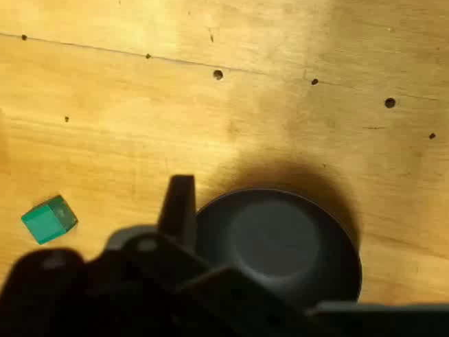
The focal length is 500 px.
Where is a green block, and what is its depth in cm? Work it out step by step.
Location: (51, 218)
Edges: (31, 232), (69, 207)
Size in the image = sqrt((69 - 31)^2 + (232 - 207)^2) = 45 px
True size: about 5.0 cm
Distance = focal length * true size / size in the image = 500 * 5.0 / 45 = 55.6 cm
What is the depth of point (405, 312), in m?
0.097
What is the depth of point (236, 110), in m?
0.509
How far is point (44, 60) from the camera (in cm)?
53.7
